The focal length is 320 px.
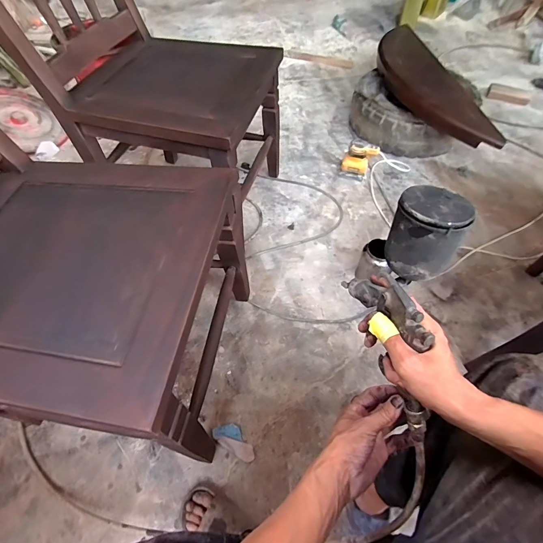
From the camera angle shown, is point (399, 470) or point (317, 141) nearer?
point (399, 470)

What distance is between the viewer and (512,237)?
1.134m

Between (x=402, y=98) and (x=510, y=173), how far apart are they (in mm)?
544

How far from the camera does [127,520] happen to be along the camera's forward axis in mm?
698

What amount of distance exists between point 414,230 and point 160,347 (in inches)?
13.55

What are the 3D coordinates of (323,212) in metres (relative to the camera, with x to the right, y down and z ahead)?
(0.195, -0.221, 1.221)

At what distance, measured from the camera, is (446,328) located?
0.947 metres

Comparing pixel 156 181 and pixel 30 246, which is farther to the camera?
pixel 156 181

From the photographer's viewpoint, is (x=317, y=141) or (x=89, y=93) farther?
(x=317, y=141)

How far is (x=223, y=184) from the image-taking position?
59.1 cm

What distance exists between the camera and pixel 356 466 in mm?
371

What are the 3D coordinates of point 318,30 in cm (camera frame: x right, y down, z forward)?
(31.4, -161.3, 217.1)

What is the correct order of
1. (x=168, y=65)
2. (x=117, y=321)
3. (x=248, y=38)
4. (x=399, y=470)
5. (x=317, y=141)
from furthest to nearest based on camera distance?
1. (x=248, y=38)
2. (x=317, y=141)
3. (x=168, y=65)
4. (x=399, y=470)
5. (x=117, y=321)

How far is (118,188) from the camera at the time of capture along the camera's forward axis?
1.994 feet

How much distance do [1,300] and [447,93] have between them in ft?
5.302

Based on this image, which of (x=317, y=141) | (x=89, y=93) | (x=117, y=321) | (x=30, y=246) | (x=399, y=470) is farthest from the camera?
(x=317, y=141)

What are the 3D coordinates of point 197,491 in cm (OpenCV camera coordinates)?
(-16.2, 47.9, 70.6)

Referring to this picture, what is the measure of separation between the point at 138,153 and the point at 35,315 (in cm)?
115.0

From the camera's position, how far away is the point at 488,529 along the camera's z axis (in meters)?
0.363

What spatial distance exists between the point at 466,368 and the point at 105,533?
0.946 metres

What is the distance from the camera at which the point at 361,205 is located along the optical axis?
4.080 ft

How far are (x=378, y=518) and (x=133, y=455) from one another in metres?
0.559

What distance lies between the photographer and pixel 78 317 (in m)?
0.450
